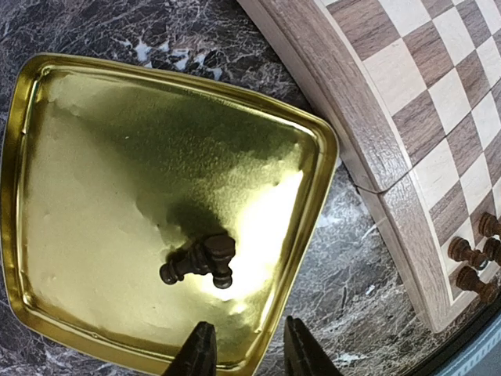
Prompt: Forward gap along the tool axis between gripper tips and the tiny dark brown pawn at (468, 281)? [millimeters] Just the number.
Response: 32

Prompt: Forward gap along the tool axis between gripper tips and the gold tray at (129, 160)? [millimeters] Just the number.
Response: 59

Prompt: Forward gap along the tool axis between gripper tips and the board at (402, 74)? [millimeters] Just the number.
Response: 58

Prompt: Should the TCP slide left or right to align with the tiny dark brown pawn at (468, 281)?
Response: right

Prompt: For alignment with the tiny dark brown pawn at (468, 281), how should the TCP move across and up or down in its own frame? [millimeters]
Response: 149 right, 23 down

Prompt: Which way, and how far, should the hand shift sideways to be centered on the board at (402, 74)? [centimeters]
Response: 7.4 right

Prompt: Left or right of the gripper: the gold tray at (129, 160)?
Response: left

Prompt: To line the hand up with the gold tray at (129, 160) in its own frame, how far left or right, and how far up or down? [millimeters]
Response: 60 left, 48 up

